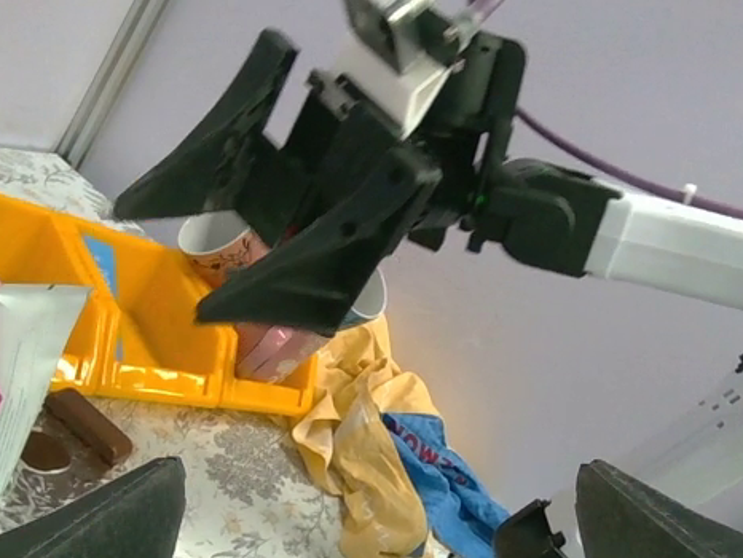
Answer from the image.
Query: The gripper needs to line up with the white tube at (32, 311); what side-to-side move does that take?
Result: My estimate is 16.0 centimeters to the left.
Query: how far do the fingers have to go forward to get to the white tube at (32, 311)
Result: Estimated 14.1 centimeters.
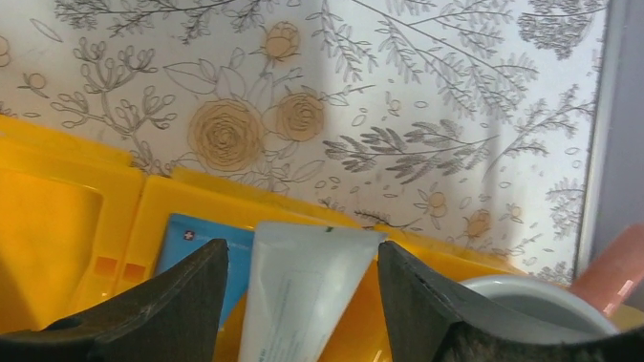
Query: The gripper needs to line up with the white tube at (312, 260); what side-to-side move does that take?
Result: My estimate is 0.4 centimeters to the right.
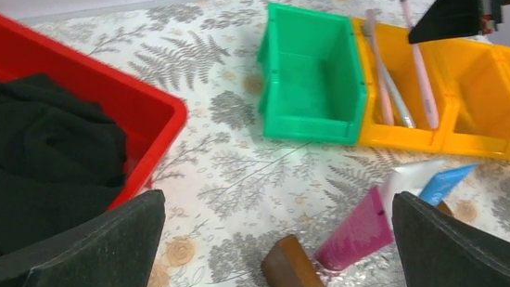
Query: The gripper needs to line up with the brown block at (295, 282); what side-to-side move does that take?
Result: My estimate is 1.1 centimeters to the right.
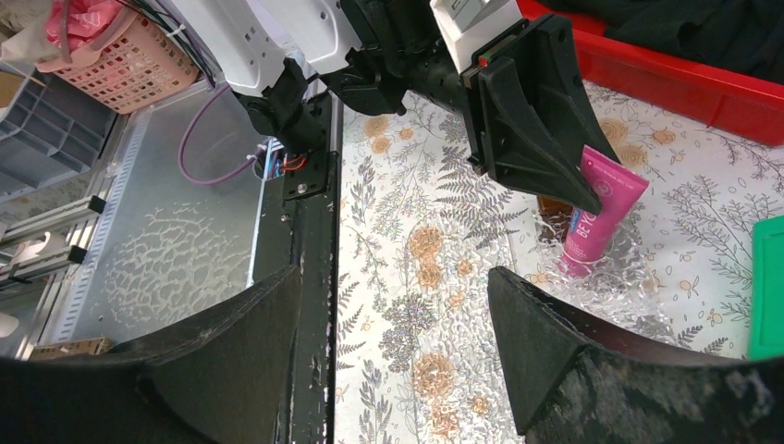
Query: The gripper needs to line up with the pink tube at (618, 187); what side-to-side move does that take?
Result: My estimate is 14.2 centimeters to the right.
